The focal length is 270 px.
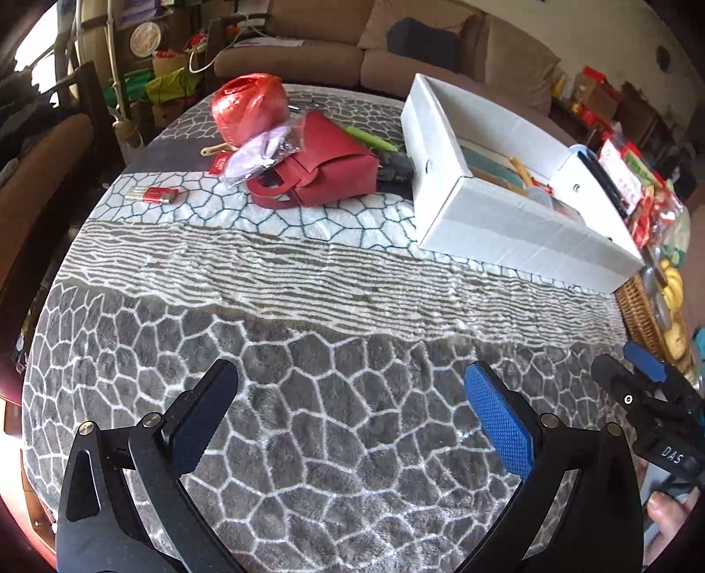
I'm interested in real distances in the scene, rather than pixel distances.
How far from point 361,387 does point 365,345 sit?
0.110 ft

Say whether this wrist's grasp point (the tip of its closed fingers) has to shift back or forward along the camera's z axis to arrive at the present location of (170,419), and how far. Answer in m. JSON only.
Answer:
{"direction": "back", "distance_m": 0.067}

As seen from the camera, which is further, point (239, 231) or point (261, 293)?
point (239, 231)

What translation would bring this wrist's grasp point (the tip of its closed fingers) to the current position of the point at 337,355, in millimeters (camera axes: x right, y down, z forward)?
(-10, 19, 70)

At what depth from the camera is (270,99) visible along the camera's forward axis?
0.800 ft

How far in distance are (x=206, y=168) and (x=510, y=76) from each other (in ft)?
5.44

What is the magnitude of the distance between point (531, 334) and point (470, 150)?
11.63 inches

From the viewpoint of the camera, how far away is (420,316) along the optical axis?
23.2 cm

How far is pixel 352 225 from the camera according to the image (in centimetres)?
27.4

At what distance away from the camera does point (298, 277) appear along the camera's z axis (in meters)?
0.23

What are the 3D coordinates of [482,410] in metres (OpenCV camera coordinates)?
(0.050, 0.048, 0.087)

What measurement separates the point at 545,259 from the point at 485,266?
83 mm

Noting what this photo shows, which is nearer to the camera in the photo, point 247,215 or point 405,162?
point 247,215

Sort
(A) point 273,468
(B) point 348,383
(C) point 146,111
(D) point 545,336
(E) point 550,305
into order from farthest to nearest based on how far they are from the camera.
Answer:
(C) point 146,111 > (E) point 550,305 > (D) point 545,336 > (B) point 348,383 > (A) point 273,468

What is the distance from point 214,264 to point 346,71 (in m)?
0.98

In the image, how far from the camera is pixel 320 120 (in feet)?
0.85

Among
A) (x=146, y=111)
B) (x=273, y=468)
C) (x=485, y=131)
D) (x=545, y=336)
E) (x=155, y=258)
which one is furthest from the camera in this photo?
(x=146, y=111)

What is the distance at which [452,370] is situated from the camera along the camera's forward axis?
20.9 centimetres

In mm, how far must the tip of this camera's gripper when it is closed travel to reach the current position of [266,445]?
97

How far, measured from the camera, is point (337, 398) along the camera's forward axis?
7.22 inches

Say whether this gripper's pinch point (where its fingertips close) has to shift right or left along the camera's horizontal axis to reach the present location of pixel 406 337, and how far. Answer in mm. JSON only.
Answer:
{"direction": "right", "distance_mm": 47}

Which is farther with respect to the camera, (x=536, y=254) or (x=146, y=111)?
(x=146, y=111)

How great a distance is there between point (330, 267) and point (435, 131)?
0.19m

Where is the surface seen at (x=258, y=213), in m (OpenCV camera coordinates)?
(-0.094, -0.073, 0.262)

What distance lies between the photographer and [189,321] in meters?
0.19

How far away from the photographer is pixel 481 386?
9.1 centimetres

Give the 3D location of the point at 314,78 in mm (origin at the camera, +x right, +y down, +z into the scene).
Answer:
(-137, -780, 809)
